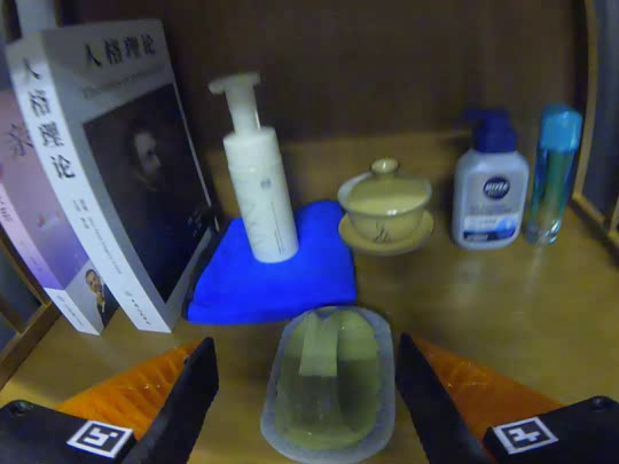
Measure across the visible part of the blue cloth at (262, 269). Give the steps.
True size: about 12.8 cm
Edge pixels: (198, 283), (350, 250)
Size in pixels = sqrt((350 - 198)^2 + (283 - 250)^2) = 156 px
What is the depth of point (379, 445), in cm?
15.1
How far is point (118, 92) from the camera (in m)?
0.228
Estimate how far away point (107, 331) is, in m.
0.268
